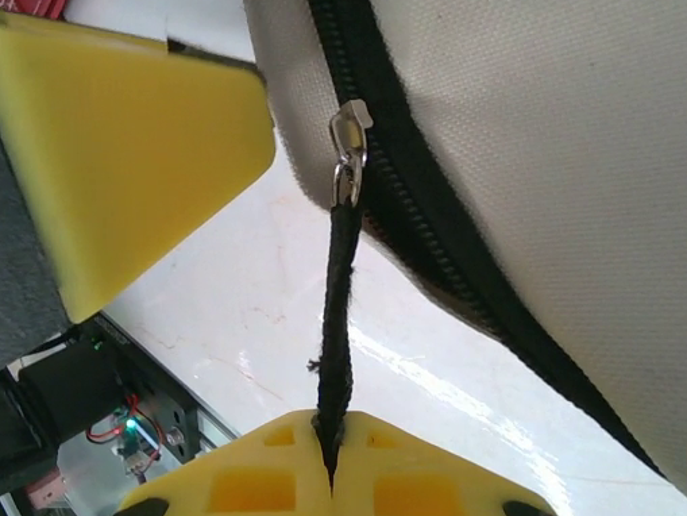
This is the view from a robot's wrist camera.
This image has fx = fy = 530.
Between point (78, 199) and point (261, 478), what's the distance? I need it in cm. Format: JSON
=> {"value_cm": 4.3}
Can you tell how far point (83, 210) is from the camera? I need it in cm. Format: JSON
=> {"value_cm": 6.1}
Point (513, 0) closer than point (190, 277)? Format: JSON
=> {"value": true}
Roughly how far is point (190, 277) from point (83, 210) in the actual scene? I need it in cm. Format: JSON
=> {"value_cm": 23.1}
